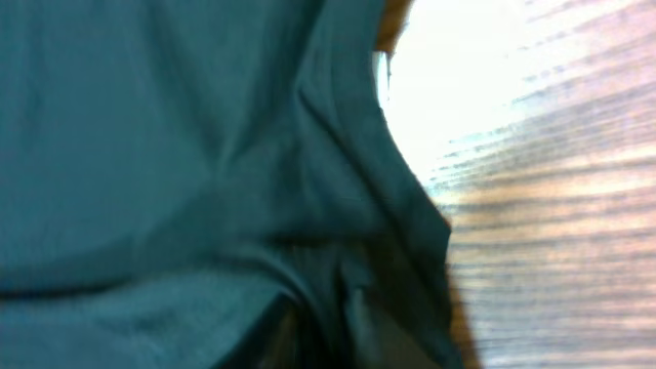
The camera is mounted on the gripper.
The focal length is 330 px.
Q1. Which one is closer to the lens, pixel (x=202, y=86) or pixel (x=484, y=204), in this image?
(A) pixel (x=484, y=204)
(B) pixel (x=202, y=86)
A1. A

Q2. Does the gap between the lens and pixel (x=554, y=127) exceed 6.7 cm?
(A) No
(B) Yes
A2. B

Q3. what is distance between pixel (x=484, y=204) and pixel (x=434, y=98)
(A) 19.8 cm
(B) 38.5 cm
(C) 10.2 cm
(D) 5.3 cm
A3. D

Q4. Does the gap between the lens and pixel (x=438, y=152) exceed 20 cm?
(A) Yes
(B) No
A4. B

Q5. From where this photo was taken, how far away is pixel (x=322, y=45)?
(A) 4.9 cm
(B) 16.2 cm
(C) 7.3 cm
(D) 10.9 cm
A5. B

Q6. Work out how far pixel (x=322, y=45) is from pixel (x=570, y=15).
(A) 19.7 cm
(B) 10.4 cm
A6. B

